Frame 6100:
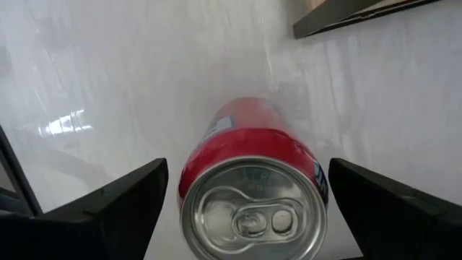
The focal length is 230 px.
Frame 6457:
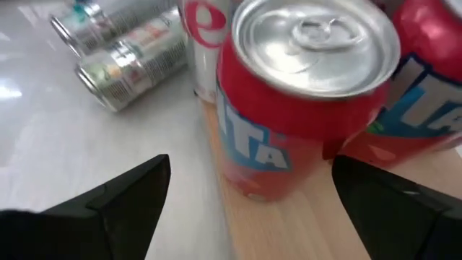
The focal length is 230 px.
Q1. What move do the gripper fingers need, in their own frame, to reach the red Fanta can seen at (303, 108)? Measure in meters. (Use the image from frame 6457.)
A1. Right by 0.013 m, up by 0.037 m and back by 0.025 m.

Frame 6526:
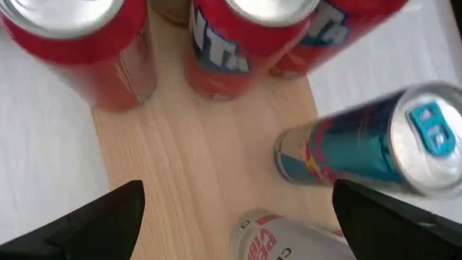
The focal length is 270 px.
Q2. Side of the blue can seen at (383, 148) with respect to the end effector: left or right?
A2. Right.

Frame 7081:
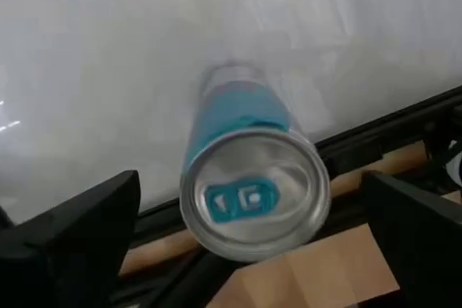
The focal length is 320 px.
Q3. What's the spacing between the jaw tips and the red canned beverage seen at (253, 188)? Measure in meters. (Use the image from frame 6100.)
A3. 0.023 m.

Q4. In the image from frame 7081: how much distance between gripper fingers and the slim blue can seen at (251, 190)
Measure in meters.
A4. 0.002 m.

